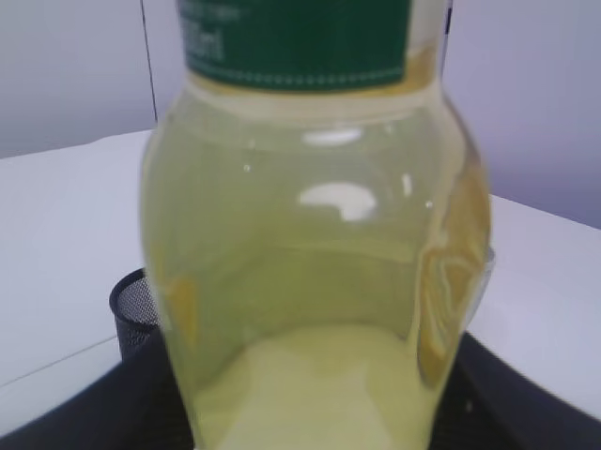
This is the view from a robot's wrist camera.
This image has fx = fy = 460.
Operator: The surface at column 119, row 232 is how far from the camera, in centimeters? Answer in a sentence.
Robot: The z-distance from the camera to the surface at column 119, row 232 is 62.5 centimeters.
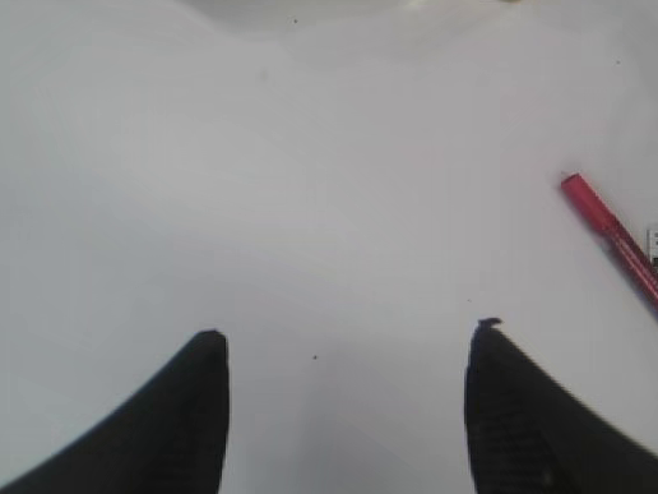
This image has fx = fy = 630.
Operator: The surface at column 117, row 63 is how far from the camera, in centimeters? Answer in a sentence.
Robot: The z-distance from the camera to the surface at column 117, row 63 is 32.2 centimeters.
